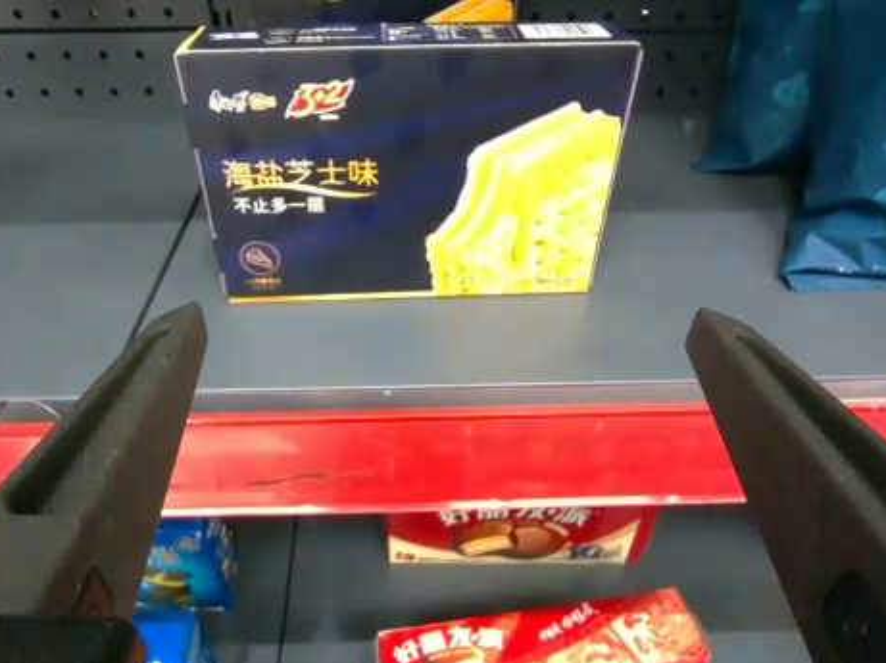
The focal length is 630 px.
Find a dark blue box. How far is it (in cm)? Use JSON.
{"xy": [419, 164], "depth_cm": 23.4}
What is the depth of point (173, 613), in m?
0.469
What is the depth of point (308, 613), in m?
0.580
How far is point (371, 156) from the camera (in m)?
0.231
